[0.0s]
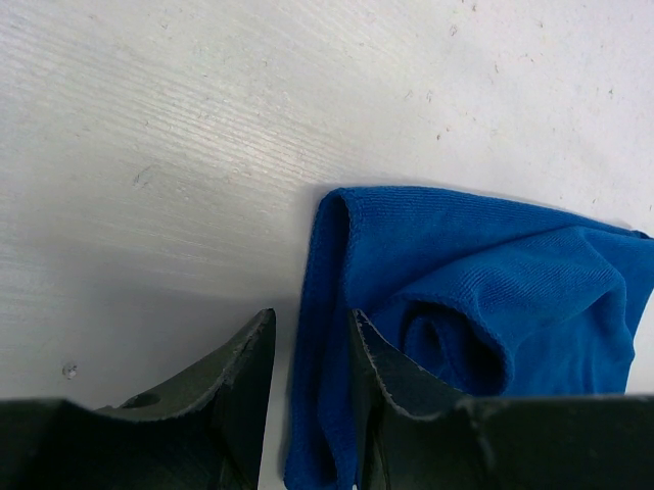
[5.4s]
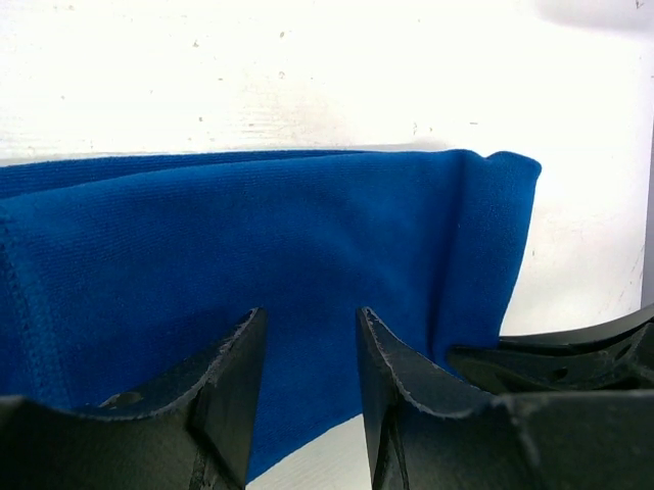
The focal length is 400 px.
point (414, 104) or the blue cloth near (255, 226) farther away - point (414, 104)
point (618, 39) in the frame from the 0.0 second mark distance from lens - 24.5 cm
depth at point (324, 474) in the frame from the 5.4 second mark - 23.4 cm
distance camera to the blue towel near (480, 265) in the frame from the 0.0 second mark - 16.7 cm
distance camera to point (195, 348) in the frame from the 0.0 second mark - 13.7 cm
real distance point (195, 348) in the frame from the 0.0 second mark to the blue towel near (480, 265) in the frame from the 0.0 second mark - 11.7 cm
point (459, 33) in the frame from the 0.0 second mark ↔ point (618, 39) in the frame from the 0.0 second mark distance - 14.6 cm
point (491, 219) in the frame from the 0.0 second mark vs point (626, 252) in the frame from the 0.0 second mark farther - point (626, 252) in the frame from the 0.0 second mark
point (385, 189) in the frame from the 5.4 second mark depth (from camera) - 22.3 cm
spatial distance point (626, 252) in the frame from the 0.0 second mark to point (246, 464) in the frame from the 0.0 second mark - 28.4 cm
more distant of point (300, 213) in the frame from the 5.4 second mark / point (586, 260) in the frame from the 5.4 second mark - point (586, 260) in the frame from the 5.4 second mark
